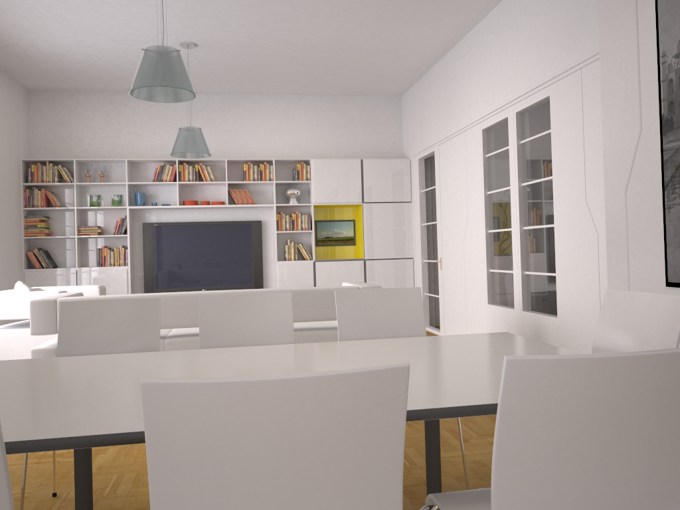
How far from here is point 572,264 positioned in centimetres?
460

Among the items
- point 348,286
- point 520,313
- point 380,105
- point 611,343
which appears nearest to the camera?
point 611,343

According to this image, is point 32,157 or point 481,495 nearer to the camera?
point 481,495

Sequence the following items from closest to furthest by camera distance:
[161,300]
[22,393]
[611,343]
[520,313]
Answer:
[22,393]
[611,343]
[161,300]
[520,313]

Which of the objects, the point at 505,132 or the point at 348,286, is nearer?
the point at 348,286

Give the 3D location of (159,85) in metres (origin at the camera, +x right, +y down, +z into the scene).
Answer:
(-1.18, -1.03, 3.85)

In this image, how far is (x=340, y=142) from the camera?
29.3ft

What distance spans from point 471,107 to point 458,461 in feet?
14.3

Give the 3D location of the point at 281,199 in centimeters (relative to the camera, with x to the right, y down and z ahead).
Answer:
(-86, -64, 868)

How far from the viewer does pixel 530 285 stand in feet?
17.6

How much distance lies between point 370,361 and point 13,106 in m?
7.28

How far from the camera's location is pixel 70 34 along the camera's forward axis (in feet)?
20.3

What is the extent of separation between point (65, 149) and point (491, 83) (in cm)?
586

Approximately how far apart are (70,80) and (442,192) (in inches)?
201

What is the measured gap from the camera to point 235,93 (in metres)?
8.68

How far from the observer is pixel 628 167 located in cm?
368

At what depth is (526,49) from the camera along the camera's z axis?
5.23 m

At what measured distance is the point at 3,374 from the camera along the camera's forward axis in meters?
2.13

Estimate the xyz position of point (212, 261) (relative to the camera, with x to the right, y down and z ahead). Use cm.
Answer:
(-182, 27, 841)

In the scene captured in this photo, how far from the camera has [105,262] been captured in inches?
316

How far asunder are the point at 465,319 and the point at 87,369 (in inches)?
205

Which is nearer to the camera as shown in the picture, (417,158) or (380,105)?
(417,158)

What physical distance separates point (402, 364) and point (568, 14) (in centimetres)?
436
